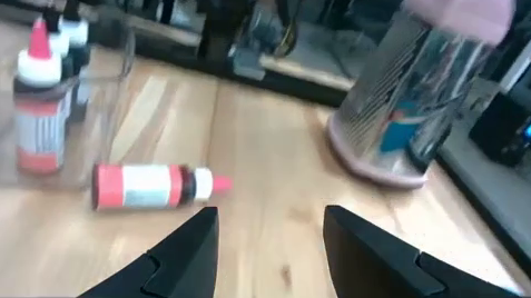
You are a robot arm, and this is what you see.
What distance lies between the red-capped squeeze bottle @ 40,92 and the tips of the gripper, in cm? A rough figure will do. 20
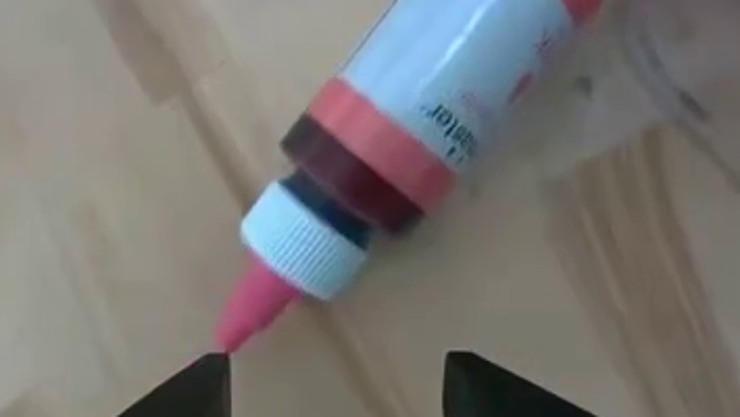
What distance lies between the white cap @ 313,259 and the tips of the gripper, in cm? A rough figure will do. 2
